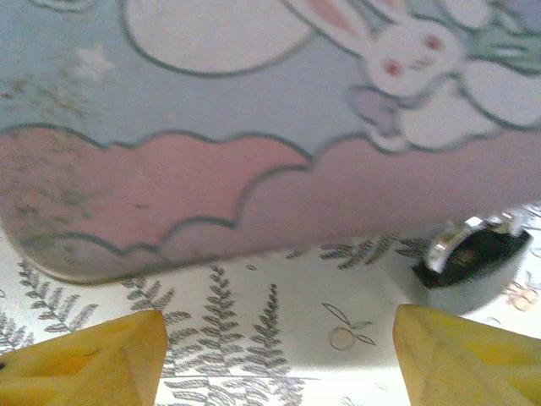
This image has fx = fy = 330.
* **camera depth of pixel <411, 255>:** 11.6cm
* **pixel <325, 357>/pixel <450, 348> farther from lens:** pixel <325, 357>
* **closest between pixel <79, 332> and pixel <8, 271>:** pixel <79, 332>
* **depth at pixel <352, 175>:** 10.3cm
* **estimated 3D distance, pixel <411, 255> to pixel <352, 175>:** 3.9cm
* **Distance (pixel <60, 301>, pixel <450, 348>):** 13.0cm
